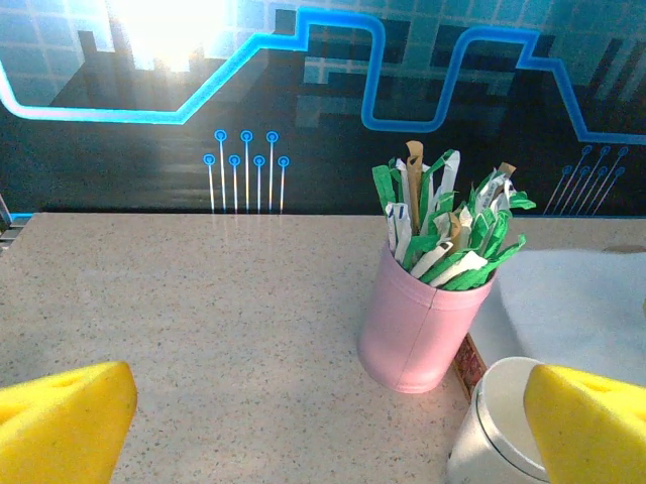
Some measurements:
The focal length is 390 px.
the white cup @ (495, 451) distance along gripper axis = 10.5 cm
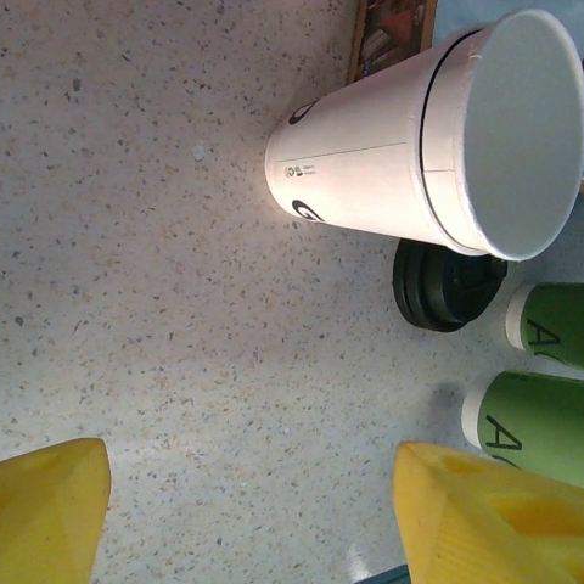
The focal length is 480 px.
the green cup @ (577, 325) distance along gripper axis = 25.3 cm
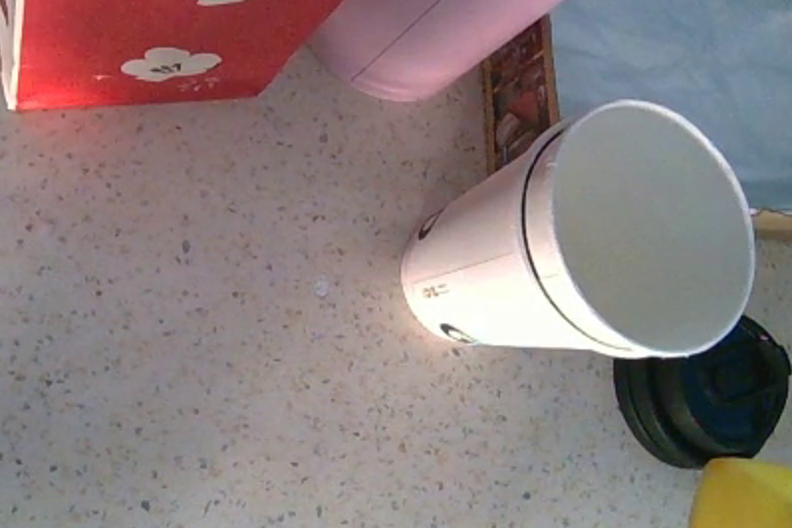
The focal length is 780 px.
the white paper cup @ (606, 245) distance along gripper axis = 16.4 cm
